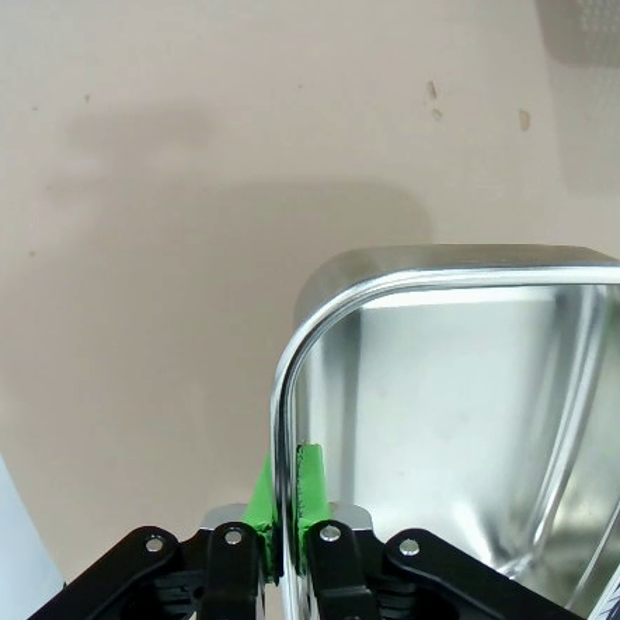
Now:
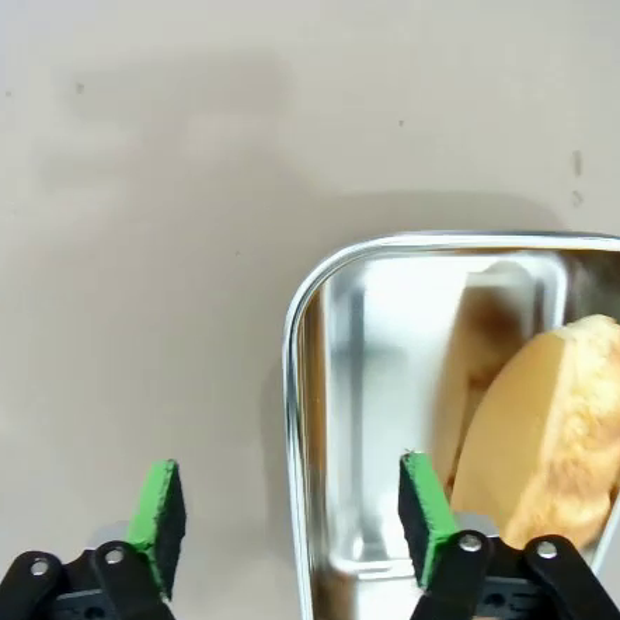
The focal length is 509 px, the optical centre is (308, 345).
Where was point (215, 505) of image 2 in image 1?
[214, 390]
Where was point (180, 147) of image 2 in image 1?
[157, 126]
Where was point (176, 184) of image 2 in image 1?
[158, 150]
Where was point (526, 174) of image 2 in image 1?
[395, 104]
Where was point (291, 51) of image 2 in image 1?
[221, 52]
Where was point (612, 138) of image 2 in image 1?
[458, 66]
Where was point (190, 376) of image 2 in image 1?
[183, 284]
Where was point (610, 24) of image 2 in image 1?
out of view
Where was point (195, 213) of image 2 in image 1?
[173, 168]
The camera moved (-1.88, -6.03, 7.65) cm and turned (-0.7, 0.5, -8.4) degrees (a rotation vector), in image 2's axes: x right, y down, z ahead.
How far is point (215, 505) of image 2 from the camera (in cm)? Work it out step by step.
Same point in image 1: (214, 390)
Lens distortion: too large to triangulate
Estimated depth ≈ 22.8 cm
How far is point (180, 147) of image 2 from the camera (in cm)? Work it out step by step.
Same point in image 1: (157, 126)
Lens distortion: too large to triangulate
Estimated depth ≈ 16.9 cm
